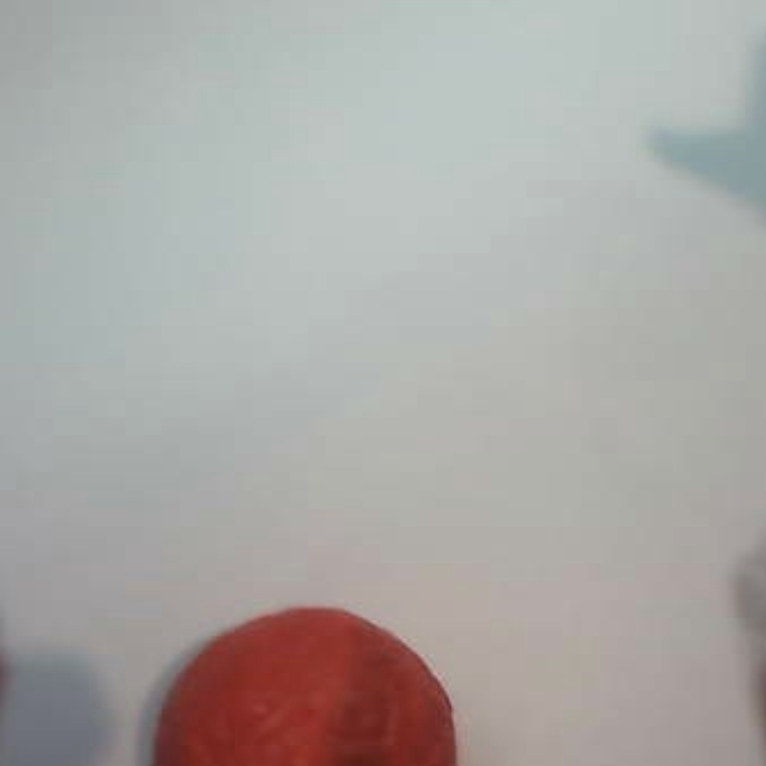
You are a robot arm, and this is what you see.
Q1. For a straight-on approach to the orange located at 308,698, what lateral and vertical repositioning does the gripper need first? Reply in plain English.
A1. 2.8 centimetres left and 12.4 centimetres down, then it's aligned.

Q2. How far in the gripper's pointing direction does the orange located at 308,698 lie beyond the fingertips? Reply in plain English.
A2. Estimated 8.9 centimetres.

